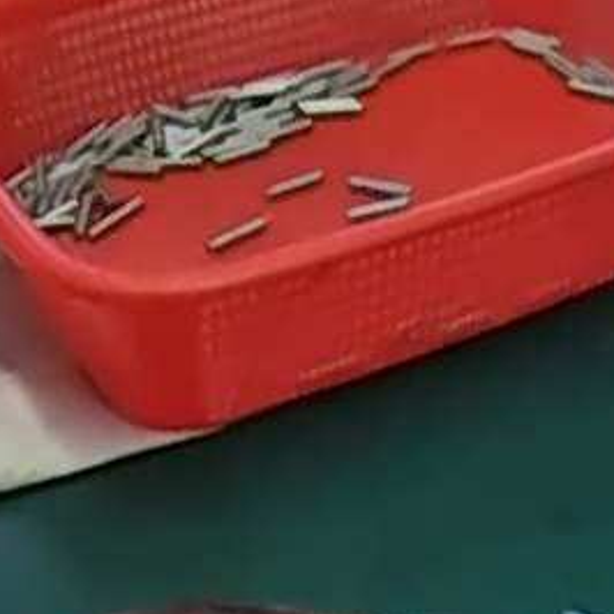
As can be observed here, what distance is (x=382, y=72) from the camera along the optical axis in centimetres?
60.7

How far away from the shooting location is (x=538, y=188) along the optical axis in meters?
0.439

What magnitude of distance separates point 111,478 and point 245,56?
8.32 inches

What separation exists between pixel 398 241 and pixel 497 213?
34mm

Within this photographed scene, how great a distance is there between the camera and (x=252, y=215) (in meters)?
0.528

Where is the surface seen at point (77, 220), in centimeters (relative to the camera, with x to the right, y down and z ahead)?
(-8.2, -3.1, 54.3)

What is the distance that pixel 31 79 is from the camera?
55.9 centimetres

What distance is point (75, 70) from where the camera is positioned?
22.27 inches

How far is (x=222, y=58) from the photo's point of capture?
1.950 ft

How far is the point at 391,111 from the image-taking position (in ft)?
1.929

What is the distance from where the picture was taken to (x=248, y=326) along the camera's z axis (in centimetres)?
43.2

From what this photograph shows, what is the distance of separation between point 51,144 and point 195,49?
0.066 m

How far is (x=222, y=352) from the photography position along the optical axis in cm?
43.6

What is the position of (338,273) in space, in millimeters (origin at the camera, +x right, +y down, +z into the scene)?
(9, -10, 428)

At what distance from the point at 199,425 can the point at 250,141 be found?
15.0 centimetres

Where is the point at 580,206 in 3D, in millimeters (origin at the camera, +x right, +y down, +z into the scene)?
(83, -30, 454)
